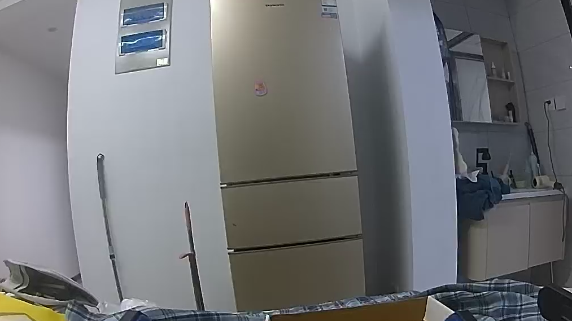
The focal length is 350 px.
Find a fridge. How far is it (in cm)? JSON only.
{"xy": [278, 69], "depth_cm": 126.2}
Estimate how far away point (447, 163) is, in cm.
145.6
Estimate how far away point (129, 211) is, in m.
1.706
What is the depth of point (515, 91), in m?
1.935
